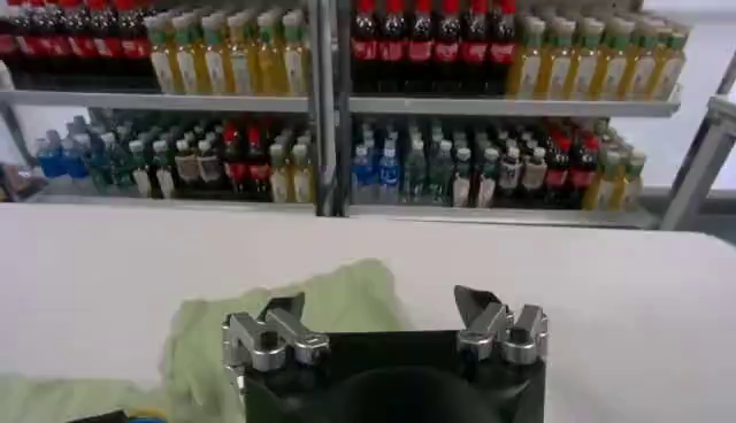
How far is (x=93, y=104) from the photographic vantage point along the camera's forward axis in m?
1.07

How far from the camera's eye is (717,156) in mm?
897

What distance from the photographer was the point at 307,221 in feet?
1.29

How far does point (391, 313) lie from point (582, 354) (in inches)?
5.30

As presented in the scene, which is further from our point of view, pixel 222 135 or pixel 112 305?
pixel 222 135

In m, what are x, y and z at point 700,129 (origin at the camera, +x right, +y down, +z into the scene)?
(0.832, -0.227, 0.954)

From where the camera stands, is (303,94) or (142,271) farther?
(303,94)

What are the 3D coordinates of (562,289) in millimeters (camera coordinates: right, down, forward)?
(157, 58, 314)

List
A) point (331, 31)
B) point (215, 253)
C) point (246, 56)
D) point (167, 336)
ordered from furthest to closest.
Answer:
point (246, 56), point (331, 31), point (215, 253), point (167, 336)

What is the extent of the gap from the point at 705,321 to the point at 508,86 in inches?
34.79

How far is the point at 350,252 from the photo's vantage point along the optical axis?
1.153 feet

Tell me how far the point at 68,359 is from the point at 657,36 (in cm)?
127.9

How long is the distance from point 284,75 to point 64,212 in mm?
750

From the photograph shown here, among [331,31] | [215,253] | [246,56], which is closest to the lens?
[215,253]

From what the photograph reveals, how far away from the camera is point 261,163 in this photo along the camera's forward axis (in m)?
1.16

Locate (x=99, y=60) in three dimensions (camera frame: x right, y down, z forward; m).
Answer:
(-0.752, -0.436, 1.037)

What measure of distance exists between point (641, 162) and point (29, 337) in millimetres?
1356

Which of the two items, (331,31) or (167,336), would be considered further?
(331,31)

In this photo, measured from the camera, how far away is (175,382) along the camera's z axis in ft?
0.78

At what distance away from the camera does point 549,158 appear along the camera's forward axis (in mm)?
1110

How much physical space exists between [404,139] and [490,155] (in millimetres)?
271

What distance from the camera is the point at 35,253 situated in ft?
1.13

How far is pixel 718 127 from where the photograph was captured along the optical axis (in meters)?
0.88
